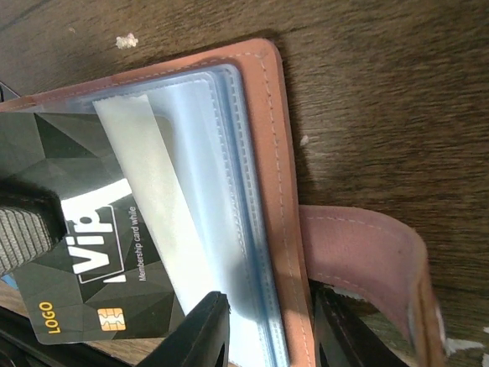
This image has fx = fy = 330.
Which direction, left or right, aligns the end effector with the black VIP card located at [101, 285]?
Pretty sure it's left.
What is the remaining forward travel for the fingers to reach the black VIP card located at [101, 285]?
1.2 cm from the fingertips.
